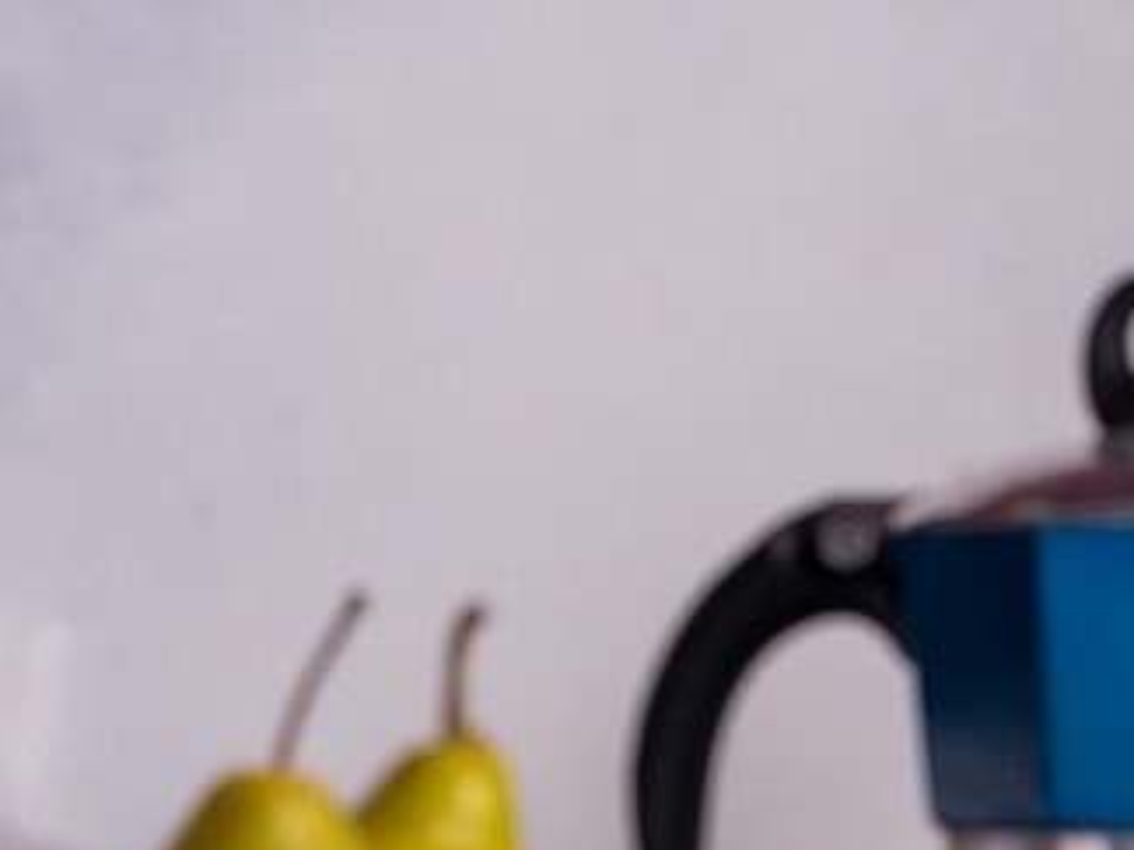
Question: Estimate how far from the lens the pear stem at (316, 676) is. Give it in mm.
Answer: Estimated at 1226 mm.

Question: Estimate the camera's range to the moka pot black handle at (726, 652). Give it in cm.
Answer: The moka pot black handle at (726, 652) sits about 107.2 cm away.

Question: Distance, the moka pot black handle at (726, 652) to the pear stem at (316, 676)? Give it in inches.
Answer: The distance is about 6.8 in.

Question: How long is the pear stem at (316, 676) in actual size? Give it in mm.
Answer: 41 mm.

